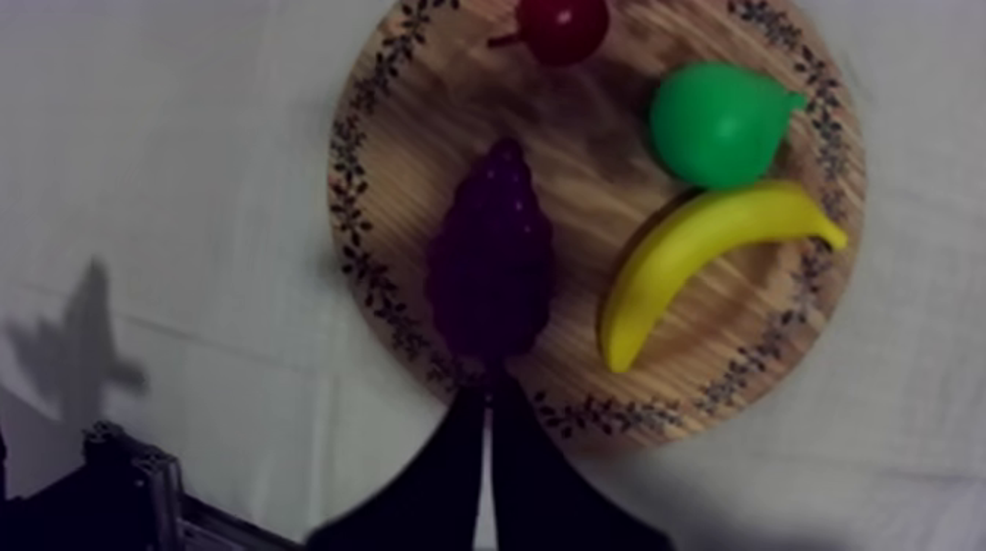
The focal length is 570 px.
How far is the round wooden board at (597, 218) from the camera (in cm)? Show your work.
Actual span: about 22.4 cm
Edge pixels: (597, 54), (597, 450)
Apparent span = 450 - 54 = 396 px
Distance = focal length * actual span / apparent span = 570 * 22.4 / 396 = 32.2 cm
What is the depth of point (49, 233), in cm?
37.7
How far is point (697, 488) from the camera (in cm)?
32.0
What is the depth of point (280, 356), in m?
0.351
